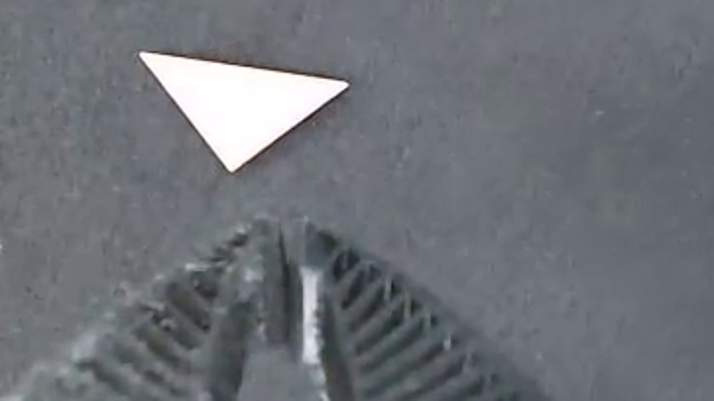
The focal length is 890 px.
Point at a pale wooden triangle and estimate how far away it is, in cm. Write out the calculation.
Location: (244, 103)
Edge pixels: (229, 169), (244, 66)
Span in pixels = sqrt((244 - 229)^2 + (169 - 66)^2) = 104 px
True span: about 2.6 cm
Depth = focal length * true span / span in pixels = 890 * 2.6 / 104 = 22.2 cm
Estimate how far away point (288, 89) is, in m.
0.219
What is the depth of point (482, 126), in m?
0.232
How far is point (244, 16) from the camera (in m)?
0.219
